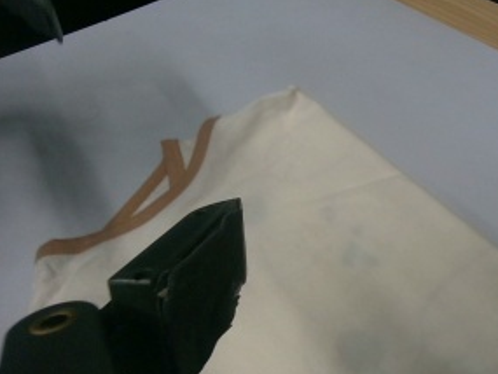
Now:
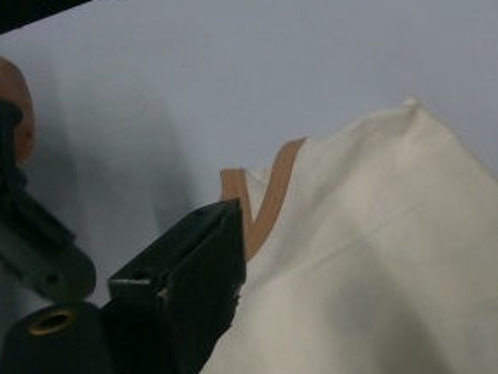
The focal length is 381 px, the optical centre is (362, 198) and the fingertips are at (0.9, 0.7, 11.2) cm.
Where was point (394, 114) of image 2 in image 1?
[282, 97]
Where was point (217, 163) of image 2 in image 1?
[157, 138]
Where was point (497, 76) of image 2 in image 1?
[352, 69]
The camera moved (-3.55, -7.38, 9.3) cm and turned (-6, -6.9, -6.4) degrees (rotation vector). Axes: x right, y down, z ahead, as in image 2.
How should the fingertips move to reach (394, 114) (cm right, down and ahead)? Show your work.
Same point in image 1: (282, 97)
Lens distortion: small
Without the rotation = (282, 97) rotated by (6, 6.9, 6.4) degrees = (341, 49)
Disparity in y = 49 - 114 = -65 px
Pixels from centre = 49 - 198 = -149 px
Depth = (focal length * move down - pixels from centre * move ahead) / disparity = (381 * (-7.38) - (-149) * 9.3) / (-65) = (-2811.78 - (-1385.7)) / (-65) = -1426.08 / (-65) = 21.9 cm
Right of the camera = (x - centre x) * depth / focal length = (394 - 362) * 21.9 / 381 = 1.8 cm
Down from the camera = (y - centre y) * depth / focal length = (114 - 198) * 21.9 / 381 = -4.8 cm
Offset = (right, down, depth) - fingertips = (1.8, -4.8, 21.9) - (0.9, 0.7, 11.2) = (0.9, -5.5, 10.7) cm
Would the fingertips close on that exact spot? no
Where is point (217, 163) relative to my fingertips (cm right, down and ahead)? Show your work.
Same point in image 1: (157, 138)
Lens distortion: small
Without the rotation = (157, 138) rotated by (6, 6.9, 6.4) degrees = (218, 81)
Disparity in y = 81 - 163 = -82 px
Pixels from centre = 81 - 198 = -117 px
Depth = (focal length * move down - pixels from centre * move ahead) / disparity = (381 * (-7.38) - (-117) * 9.3) / (-82) = (-2811.78 - (-1088.1)) / (-82) = -1723.68 / (-82) = 21.0 cm
Right of the camera = (x - centre x) * depth / focal length = (217 - 362) * 21.0 / 381 = -8.0 cm
Down from the camera = (y - centre y) * depth / focal length = (163 - 198) * 21.0 / 381 = -1.9 cm
Offset = (right, down, depth) - fingertips = (-8.0, -1.9, 21.0) - (0.9, 0.7, 11.2) = (-8.9, -2.6, 9.8) cm
Would the fingertips close on that exact spot? no
